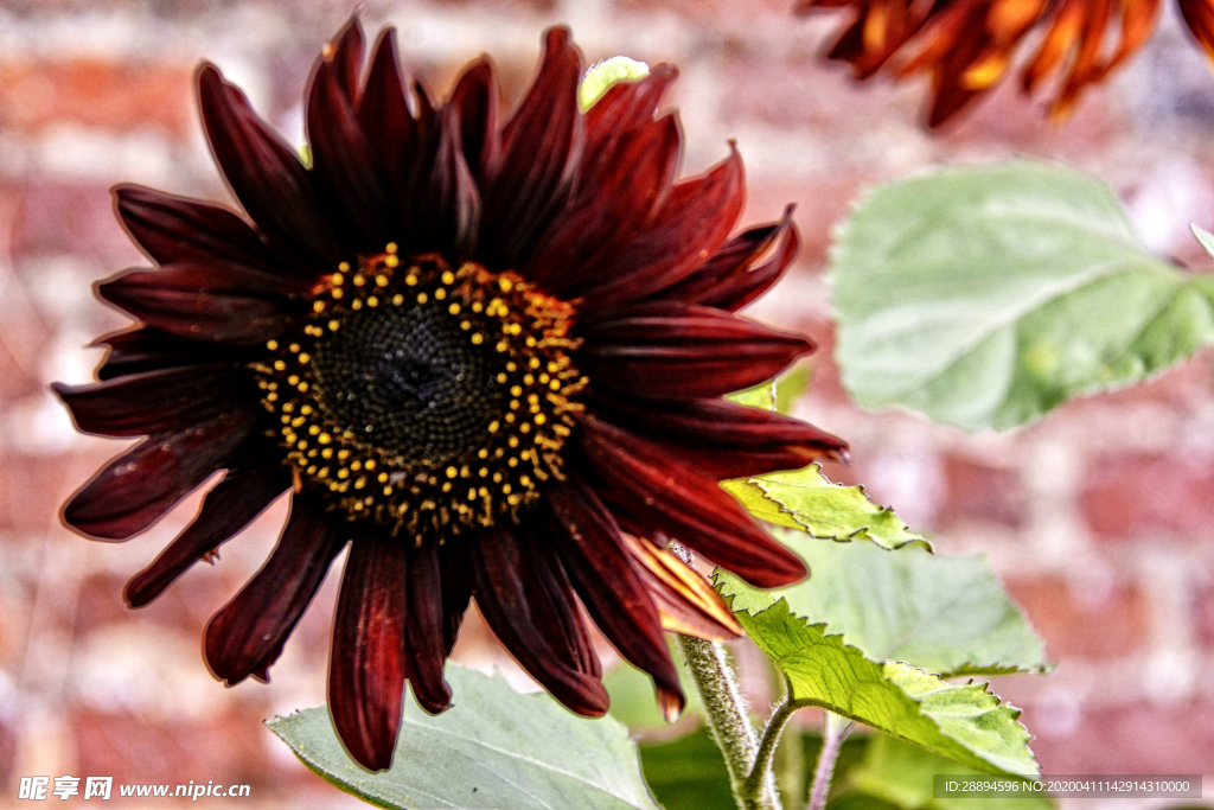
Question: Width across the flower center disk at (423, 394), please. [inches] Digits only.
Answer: 2.4

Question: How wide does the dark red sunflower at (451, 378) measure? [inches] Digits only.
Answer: 5.5

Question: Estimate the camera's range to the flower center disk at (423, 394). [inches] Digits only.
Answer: 11.9

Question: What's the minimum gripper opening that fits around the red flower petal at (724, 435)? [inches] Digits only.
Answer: 0.5

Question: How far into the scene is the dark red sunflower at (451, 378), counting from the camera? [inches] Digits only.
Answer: 12.0

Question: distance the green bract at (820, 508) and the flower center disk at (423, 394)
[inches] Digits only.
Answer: 3.0

